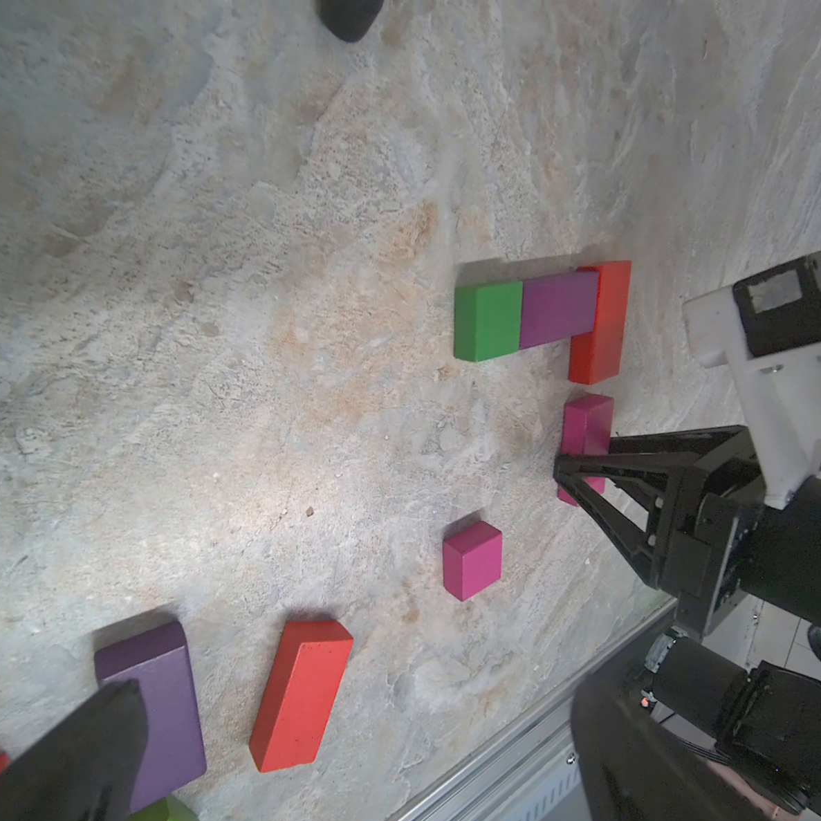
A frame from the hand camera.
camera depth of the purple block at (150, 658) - 16 centimetres
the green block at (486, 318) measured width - 3 centimetres
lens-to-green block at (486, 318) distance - 20 centimetres
